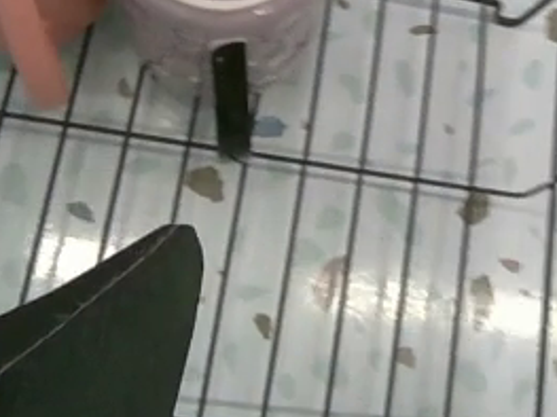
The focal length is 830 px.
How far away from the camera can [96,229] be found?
1.292 feet

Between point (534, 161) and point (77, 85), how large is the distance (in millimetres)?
225

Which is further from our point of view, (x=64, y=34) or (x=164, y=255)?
(x=64, y=34)

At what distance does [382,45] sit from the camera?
1.363ft

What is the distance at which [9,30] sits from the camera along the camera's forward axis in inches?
12.05

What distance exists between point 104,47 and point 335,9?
0.113 m

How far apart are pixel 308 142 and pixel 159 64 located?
3.37 inches

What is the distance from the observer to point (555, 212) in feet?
1.340

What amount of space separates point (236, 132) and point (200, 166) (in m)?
0.070

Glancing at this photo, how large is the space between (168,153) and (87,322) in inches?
11.74

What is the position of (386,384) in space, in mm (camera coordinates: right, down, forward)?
(51, 81, 392)

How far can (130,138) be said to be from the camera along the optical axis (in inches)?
15.76

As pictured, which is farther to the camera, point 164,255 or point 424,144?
point 424,144

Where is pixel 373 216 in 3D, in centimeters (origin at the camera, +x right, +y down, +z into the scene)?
(4.7, 0.4, 40.3)

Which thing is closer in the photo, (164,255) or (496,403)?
(164,255)

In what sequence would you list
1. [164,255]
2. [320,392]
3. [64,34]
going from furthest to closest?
[320,392] → [64,34] → [164,255]

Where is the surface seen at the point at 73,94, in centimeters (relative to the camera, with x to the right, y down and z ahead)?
(-9.2, -5.3, 39.6)

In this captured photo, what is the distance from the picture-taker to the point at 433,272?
0.400m

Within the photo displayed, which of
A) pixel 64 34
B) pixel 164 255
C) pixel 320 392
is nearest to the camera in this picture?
pixel 164 255

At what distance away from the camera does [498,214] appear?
1.334ft

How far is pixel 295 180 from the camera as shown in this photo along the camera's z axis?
40.2cm

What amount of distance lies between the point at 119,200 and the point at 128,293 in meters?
0.282

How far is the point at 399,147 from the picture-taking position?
0.408 m
